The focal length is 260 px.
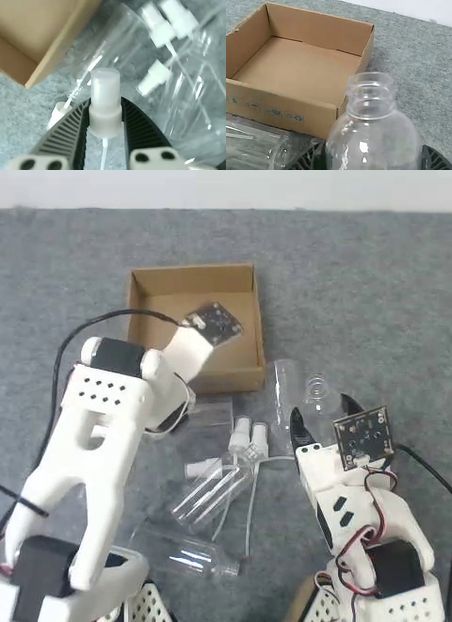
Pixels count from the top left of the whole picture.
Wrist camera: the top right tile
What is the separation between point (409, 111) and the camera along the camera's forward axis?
0.29 metres

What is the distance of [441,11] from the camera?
0.43 meters

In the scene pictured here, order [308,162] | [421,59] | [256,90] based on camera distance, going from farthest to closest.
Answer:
[421,59] > [256,90] > [308,162]

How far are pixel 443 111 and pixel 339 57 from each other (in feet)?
0.51

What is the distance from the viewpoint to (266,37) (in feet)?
1.23

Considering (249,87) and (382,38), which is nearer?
(249,87)

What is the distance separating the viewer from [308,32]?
36.9 cm

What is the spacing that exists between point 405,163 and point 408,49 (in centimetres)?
26.9

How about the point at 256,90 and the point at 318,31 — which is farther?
the point at 318,31

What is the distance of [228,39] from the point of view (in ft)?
1.01

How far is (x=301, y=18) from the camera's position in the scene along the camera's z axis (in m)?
0.36

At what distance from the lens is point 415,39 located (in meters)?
0.38

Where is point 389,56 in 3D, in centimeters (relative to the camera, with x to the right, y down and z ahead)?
(6.9, -3.9, 35.3)

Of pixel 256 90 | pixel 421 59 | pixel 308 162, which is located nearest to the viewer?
pixel 308 162

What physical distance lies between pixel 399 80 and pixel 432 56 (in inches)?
2.81

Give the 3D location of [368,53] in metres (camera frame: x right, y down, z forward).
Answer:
(0.038, -0.041, 0.331)

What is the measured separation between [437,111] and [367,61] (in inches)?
4.29

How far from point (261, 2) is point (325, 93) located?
0.817ft

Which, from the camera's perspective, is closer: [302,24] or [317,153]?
[317,153]

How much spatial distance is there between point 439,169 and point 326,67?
25.6 centimetres

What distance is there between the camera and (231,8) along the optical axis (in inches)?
17.92

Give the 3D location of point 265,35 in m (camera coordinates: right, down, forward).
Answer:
(-0.102, -0.069, 0.374)

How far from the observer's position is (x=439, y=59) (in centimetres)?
34.4
